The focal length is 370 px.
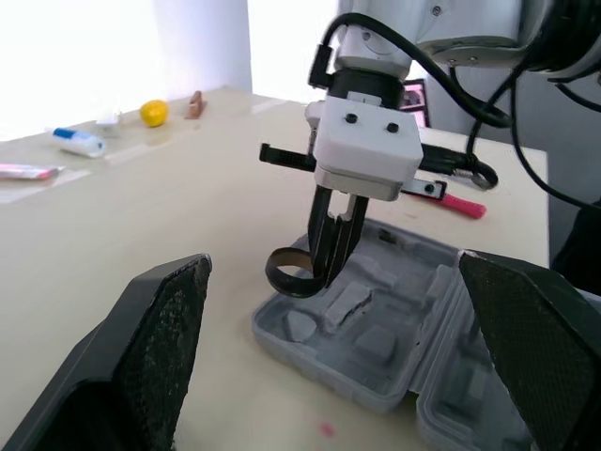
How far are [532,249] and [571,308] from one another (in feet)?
1.265

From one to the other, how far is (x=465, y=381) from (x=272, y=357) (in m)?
0.127

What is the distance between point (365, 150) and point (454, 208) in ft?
1.140

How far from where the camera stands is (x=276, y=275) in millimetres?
231

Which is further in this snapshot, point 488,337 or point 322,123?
point 322,123

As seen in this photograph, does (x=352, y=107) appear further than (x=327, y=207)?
No

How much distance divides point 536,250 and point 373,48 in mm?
311

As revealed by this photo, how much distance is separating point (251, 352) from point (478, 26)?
0.821 feet

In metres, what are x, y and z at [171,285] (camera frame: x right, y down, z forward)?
(-0.026, 0.012, 0.074)

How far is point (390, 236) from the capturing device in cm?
38.3

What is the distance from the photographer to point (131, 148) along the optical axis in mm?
590

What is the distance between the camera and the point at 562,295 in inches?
2.69

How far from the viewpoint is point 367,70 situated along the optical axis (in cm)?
21.3

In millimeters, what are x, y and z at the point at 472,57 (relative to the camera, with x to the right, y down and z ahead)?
(110, -109, 237)

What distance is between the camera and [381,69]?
21.1 cm

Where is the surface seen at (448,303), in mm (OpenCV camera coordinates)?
(113, 60, 286)

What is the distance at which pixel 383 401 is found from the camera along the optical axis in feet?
0.729

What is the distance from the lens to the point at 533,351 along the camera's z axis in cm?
7.1

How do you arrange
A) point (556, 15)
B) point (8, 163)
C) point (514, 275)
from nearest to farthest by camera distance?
1. point (514, 275)
2. point (556, 15)
3. point (8, 163)

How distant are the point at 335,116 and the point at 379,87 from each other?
0.060 meters

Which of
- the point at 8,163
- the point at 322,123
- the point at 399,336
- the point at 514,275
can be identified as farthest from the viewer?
the point at 8,163

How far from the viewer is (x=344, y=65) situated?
21.6 cm
